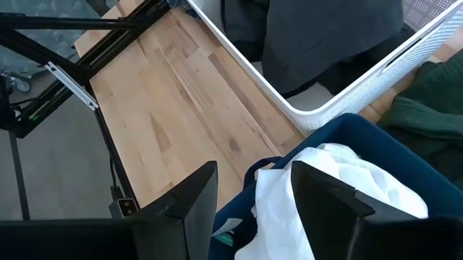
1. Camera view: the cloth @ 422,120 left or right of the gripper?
For alignment with the cloth @ 422,120, the direction of travel is right.
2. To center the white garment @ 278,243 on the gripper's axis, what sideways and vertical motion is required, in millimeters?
To center the white garment @ 278,243 on the tool axis, the gripper moves 33 millimetres to the right and 131 millimetres down.
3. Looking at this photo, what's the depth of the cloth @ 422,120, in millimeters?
Seen from the camera, the cloth @ 422,120 lies at a depth of 326 millimetres.
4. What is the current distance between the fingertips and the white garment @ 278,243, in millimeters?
The straight-line distance between the gripper tips and the white garment @ 278,243 is 159 millimetres.
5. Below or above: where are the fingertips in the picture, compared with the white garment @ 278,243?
The fingertips appear above the white garment @ 278,243 in the picture.
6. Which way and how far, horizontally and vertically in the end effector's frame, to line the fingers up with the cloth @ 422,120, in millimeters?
The in-plane displacement from the gripper axis to the cloth @ 422,120 amounts to 251 millimetres to the right and 45 millimetres down.
